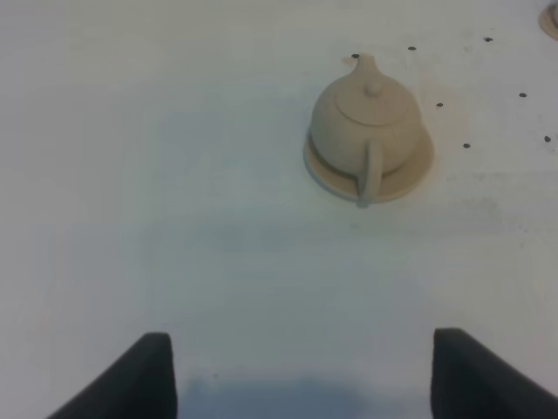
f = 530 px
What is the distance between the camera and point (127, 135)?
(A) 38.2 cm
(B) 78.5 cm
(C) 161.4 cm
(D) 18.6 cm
(A) 38.2 cm
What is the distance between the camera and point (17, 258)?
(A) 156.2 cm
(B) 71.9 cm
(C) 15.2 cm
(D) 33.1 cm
(D) 33.1 cm
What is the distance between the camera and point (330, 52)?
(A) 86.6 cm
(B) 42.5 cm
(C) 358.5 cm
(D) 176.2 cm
(B) 42.5 cm
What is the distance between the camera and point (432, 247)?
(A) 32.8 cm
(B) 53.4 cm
(A) 32.8 cm
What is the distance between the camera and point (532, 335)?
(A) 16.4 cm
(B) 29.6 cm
(B) 29.6 cm
